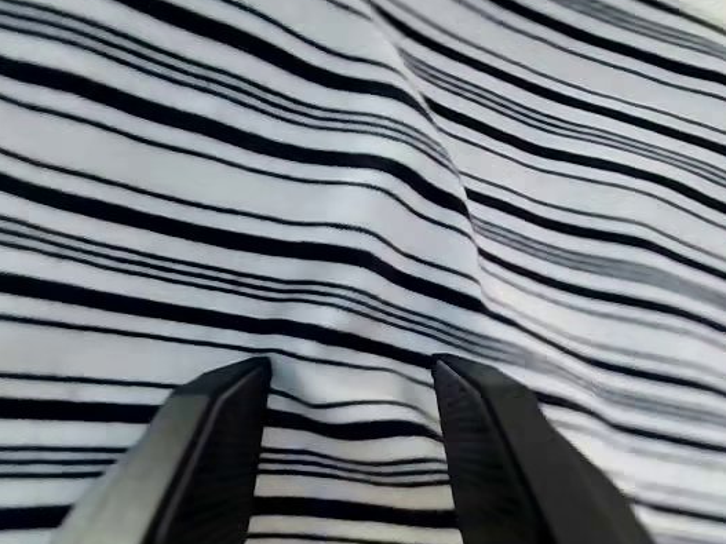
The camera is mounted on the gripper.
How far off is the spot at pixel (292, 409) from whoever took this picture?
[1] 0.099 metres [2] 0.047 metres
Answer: 1
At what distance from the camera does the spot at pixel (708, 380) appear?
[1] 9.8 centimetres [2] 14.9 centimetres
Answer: 2
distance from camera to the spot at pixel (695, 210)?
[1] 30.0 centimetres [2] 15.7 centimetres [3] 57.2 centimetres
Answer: 2
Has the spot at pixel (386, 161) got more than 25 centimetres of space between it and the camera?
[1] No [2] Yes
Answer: 1
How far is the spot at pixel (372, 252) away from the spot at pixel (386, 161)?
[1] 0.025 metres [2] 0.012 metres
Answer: 1
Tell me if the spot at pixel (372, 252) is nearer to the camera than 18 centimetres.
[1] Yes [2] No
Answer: 1
